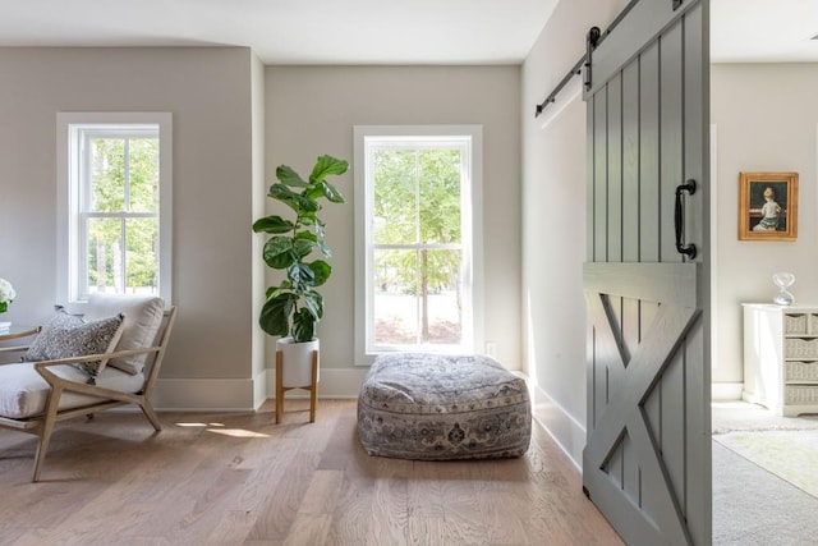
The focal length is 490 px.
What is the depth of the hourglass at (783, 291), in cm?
364.5
